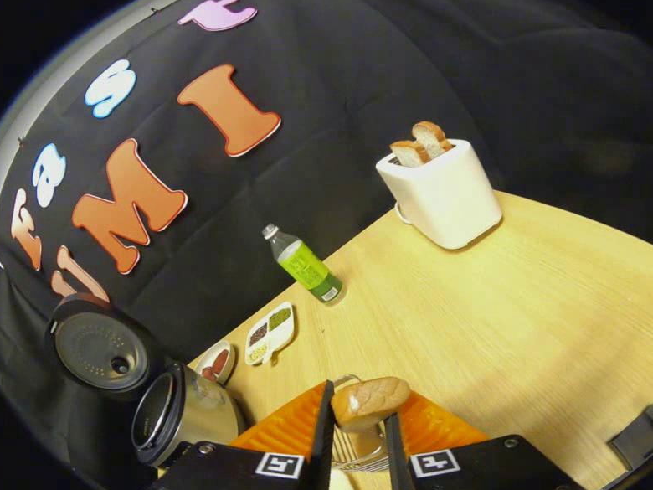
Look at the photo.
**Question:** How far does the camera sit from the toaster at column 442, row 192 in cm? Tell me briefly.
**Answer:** Somewhere near 34.3 cm.

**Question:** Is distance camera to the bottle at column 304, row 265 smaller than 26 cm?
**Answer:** no

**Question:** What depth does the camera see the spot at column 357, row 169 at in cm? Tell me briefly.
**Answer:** Around 72.1 cm.

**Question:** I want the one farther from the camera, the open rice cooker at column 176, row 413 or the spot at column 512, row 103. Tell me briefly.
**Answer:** I think the spot at column 512, row 103.

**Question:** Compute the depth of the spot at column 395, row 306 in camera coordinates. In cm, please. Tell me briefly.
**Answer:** 39.6 cm, roughly.

